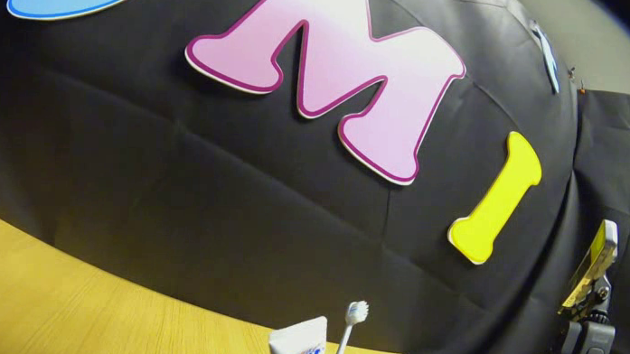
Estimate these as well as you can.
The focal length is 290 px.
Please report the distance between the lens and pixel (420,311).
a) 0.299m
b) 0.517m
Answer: b
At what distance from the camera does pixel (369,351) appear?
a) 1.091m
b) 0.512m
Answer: b
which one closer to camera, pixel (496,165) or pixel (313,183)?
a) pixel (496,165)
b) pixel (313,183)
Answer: b
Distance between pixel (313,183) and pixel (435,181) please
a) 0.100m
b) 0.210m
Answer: b
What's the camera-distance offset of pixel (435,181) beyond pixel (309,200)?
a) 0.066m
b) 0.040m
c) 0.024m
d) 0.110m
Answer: a
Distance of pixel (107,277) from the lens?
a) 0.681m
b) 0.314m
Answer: b
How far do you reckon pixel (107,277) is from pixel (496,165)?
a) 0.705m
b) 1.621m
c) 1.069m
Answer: a
